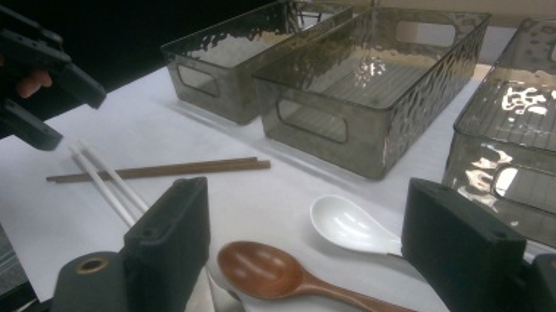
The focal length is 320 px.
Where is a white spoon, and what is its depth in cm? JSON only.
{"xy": [343, 223], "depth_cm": 25.1}
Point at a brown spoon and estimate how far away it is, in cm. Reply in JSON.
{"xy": [261, 270], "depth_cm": 22.2}
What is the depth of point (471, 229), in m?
0.07
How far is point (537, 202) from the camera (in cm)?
21.1
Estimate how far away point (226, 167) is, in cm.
33.8
